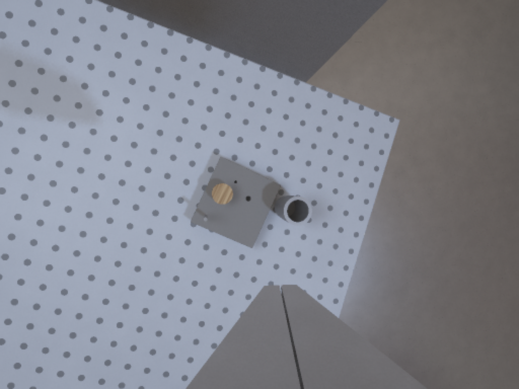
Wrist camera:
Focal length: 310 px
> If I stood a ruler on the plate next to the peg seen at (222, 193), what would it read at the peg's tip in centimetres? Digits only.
1.5
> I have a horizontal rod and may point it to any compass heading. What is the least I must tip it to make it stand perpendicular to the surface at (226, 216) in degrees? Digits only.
90
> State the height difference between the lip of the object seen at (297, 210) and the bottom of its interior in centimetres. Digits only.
5.3
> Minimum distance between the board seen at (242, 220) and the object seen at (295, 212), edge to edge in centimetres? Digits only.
0.6
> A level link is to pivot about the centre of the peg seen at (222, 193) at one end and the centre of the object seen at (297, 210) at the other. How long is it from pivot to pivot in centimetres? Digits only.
9.2
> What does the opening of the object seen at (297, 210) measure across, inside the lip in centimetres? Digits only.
2.7
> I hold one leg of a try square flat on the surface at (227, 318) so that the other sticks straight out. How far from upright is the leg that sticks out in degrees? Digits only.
0
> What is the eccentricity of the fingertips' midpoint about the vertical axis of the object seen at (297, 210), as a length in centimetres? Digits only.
7.9
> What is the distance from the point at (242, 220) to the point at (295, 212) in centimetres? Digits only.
7.5
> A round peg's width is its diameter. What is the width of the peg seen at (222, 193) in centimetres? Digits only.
2.6
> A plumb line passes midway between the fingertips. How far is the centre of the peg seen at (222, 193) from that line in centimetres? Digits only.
4.3
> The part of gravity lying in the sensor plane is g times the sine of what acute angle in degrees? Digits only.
10
